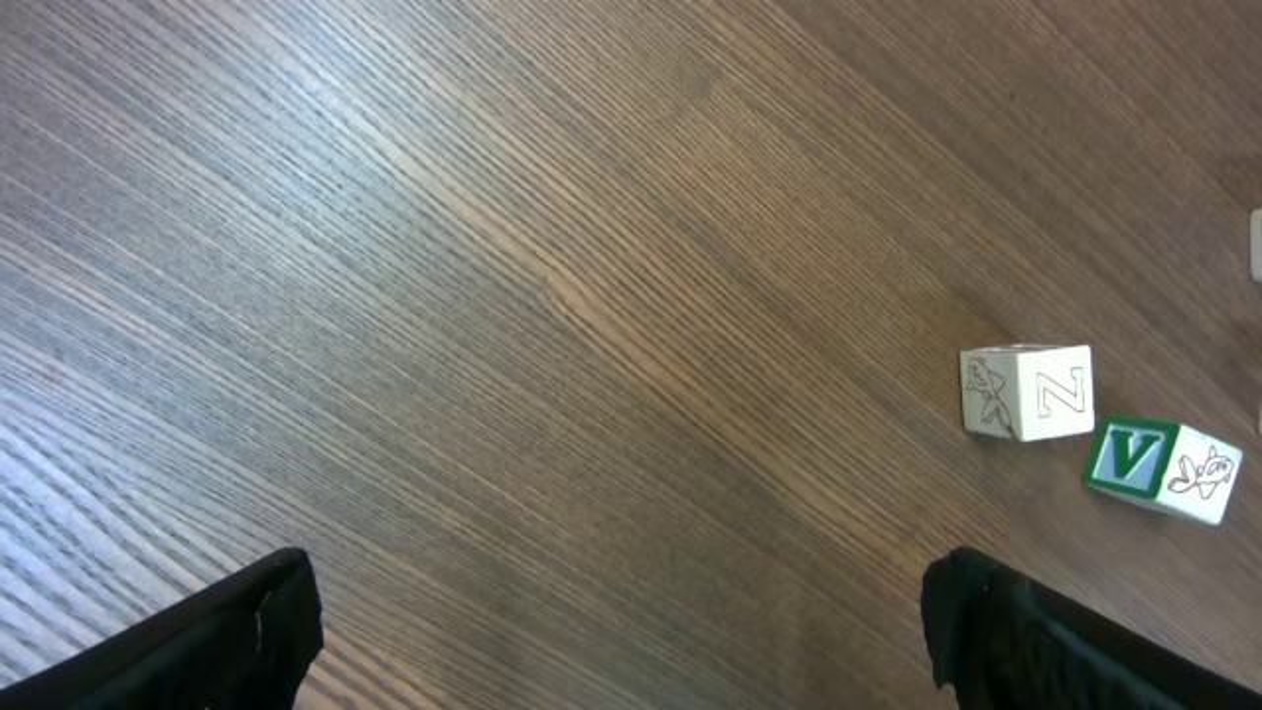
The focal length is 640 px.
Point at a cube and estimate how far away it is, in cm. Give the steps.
Pixel: (1028, 387)
Opposite edges: (1024, 345), (1030, 440)
Size in the image = √((1030 - 1024)² + (440 - 345)²) = 95 px
Real size ≈ 3.2 cm
Depth = focal length · real size / size in the image = 640 · 3.2 / 95 = 21.6 cm
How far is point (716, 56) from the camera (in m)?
0.221
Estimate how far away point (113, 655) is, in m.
0.063
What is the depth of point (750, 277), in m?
0.224
